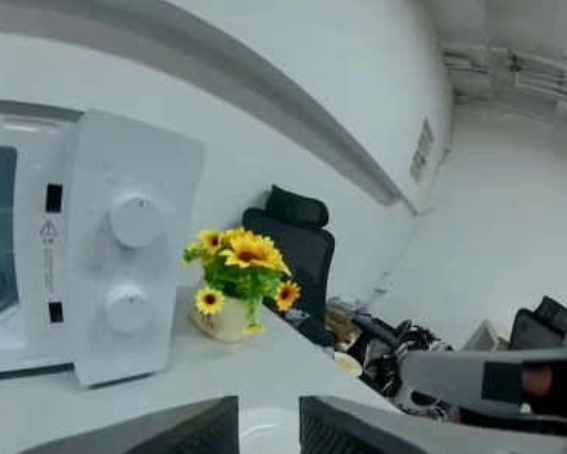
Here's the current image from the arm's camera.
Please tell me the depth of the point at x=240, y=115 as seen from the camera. 95.5 cm.
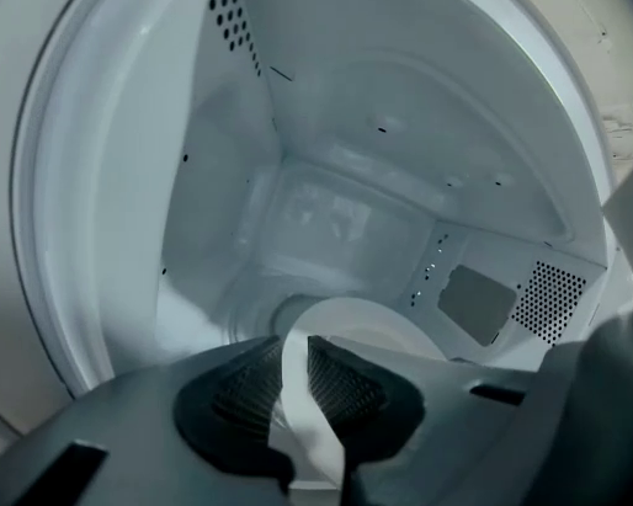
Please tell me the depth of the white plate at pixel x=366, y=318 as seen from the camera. 14.7 cm.
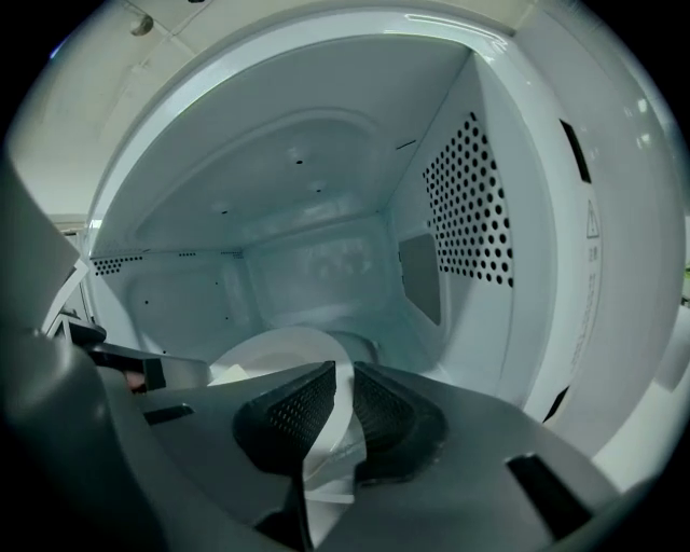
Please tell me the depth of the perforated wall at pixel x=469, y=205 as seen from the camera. 5.5 cm.
